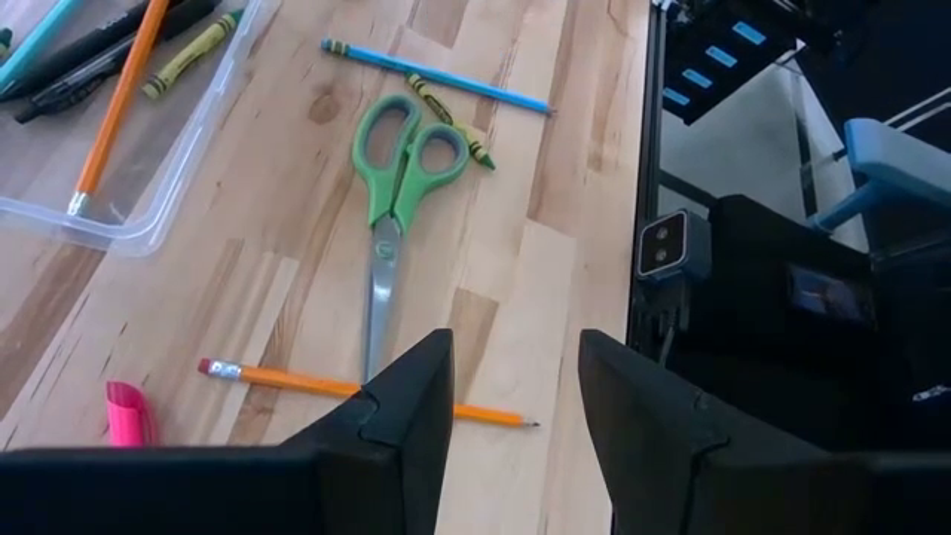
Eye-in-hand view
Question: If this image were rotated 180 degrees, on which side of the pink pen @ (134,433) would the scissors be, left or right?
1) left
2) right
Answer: 1)

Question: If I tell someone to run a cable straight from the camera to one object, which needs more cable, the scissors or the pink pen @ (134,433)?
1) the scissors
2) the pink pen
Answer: 1)

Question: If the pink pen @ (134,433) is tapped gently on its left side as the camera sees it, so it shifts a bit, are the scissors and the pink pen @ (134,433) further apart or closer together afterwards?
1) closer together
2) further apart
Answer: 1)

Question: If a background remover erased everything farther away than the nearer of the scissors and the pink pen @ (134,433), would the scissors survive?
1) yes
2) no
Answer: 2)

